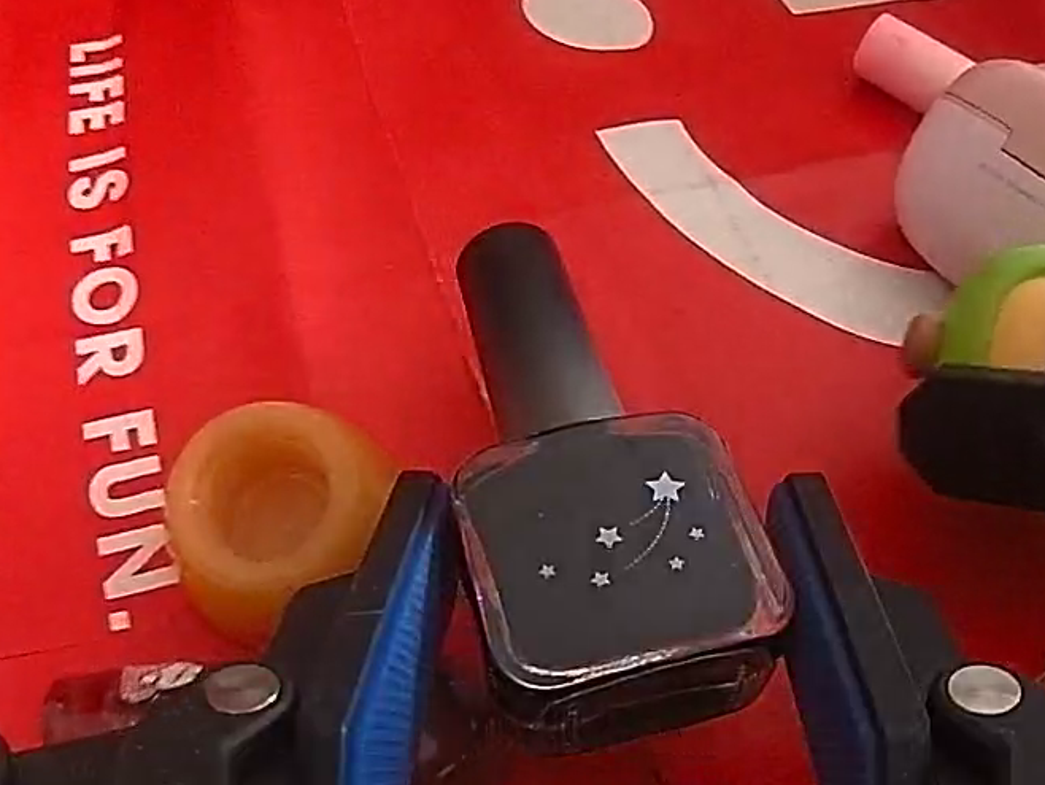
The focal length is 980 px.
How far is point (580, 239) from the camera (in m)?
0.183
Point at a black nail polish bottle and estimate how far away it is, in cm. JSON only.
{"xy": [618, 560], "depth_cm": 10.3}
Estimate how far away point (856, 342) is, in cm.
17.7
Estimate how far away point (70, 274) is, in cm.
16.4
